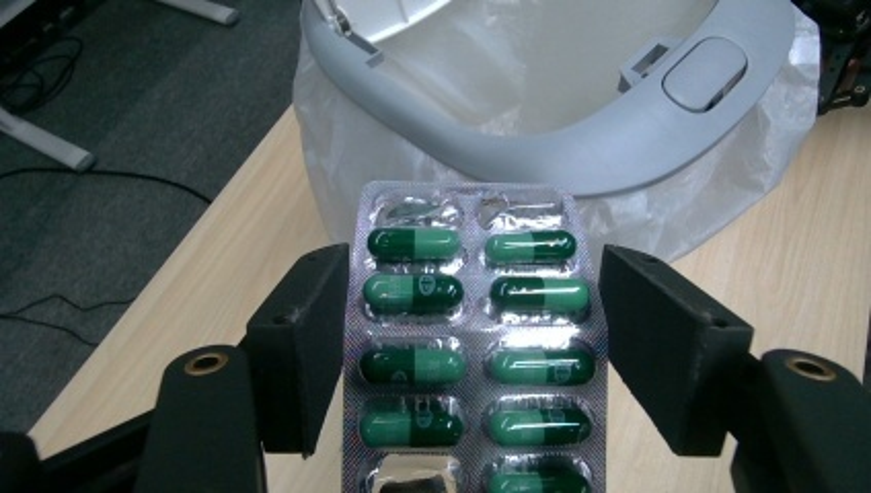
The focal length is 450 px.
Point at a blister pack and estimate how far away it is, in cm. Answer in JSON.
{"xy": [475, 333], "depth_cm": 8.1}
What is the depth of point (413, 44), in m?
0.26
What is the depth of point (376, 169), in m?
0.20
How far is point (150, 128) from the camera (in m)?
1.52
